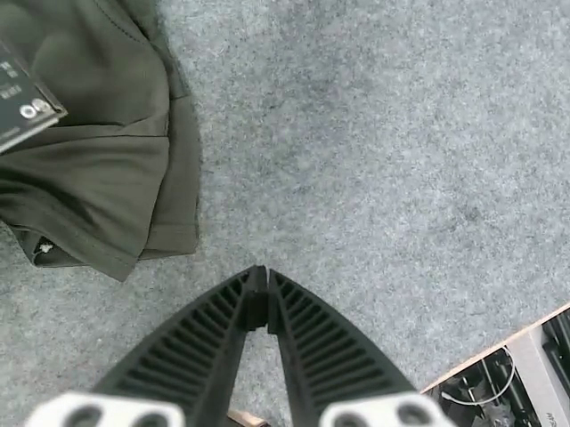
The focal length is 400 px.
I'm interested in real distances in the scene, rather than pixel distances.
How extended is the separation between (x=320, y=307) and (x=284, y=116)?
0.197 meters

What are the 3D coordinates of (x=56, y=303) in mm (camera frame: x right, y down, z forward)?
(-151, 57, 256)

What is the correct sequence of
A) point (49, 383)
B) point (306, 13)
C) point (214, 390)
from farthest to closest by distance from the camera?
point (306, 13), point (49, 383), point (214, 390)

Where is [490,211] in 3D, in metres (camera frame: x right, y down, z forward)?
(0.152, -0.002, 0.313)

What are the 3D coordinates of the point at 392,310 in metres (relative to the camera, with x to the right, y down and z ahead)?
(0.073, 0.072, 0.297)

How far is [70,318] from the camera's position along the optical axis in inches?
10.15

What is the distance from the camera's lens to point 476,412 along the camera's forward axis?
106.6 centimetres

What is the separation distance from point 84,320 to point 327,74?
23.4cm

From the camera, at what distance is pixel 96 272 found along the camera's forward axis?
261 millimetres

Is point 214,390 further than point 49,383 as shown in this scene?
No

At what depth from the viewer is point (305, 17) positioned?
28.7 centimetres

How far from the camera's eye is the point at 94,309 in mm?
260

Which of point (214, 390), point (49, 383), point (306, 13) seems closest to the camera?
point (214, 390)

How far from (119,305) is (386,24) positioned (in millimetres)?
273

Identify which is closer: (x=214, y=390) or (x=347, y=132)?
(x=214, y=390)

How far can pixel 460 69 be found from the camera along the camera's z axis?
0.309m

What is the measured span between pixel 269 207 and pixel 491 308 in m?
0.189

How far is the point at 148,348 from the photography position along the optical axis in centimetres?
9.1

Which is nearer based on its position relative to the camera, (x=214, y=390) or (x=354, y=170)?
(x=214, y=390)

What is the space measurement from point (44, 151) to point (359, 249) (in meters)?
0.218

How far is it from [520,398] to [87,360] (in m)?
1.132

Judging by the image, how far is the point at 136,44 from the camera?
0.265 metres

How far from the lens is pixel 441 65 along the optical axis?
1.006 feet
